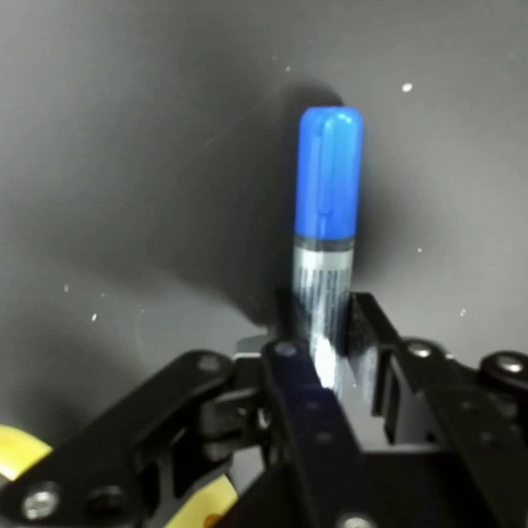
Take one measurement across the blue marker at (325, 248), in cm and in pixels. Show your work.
Physical size ≈ 1.7 cm
Edge pixels: (294, 246), (352, 250)
Apparent size = √((352 - 294)² + (250 - 246)²) = 58 px
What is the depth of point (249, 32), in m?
0.152
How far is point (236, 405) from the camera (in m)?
0.119
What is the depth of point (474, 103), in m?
0.163
